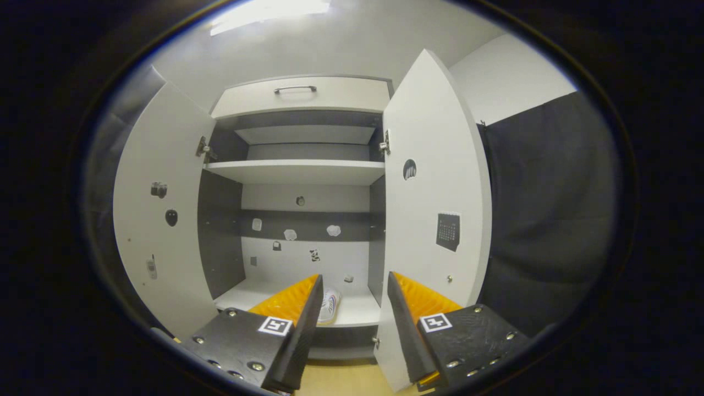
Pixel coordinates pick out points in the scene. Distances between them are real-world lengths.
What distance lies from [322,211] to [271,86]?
0.495 metres

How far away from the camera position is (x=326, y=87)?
0.374 metres

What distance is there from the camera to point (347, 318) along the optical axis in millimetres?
370

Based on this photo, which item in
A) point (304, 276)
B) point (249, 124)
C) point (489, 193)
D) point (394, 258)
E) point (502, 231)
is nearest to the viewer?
point (489, 193)

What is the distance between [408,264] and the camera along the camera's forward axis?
23.6 centimetres

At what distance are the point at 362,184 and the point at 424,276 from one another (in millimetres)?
452

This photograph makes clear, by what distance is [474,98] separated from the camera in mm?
1008

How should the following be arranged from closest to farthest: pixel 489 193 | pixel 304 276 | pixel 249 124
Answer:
pixel 489 193 → pixel 249 124 → pixel 304 276

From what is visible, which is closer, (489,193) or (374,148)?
(489,193)

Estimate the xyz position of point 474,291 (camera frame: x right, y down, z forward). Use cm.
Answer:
(10.6, 8.9, 10.8)

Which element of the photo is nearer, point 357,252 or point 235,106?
point 235,106

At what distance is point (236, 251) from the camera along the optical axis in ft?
1.648

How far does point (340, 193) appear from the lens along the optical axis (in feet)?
2.042

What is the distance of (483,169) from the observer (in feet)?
0.394

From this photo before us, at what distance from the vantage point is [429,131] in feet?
0.633

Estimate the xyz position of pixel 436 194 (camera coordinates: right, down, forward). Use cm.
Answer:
(9.5, -0.9, 18.4)

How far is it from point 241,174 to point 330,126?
305 mm

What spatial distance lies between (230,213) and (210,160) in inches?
8.87

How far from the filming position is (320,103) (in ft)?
1.198

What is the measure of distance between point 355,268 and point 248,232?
16.64 inches

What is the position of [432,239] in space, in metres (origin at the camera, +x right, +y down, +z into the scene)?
(0.091, 0.049, 0.185)

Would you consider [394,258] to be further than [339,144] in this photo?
No
